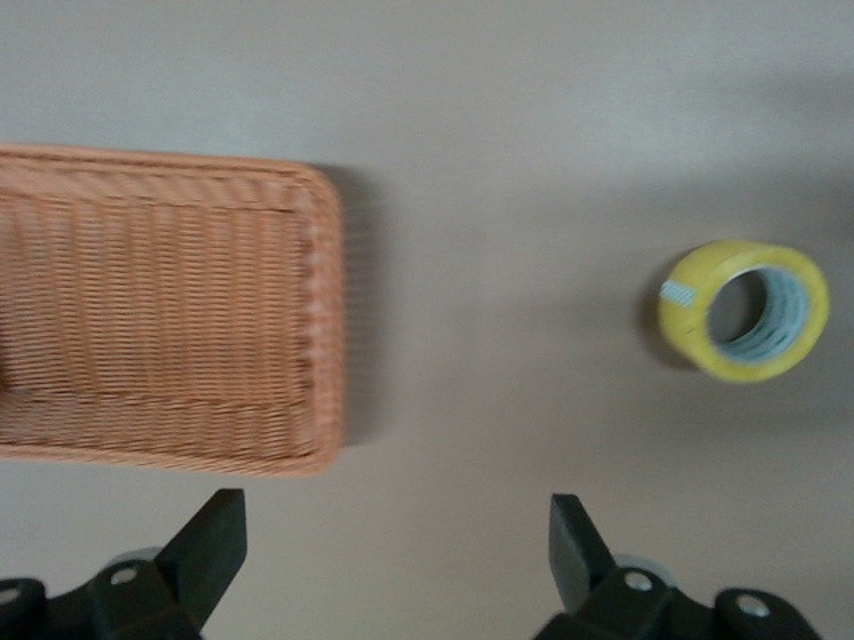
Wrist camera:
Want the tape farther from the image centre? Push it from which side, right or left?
left
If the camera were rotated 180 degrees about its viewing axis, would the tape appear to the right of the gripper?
no
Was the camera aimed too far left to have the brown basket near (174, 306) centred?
no
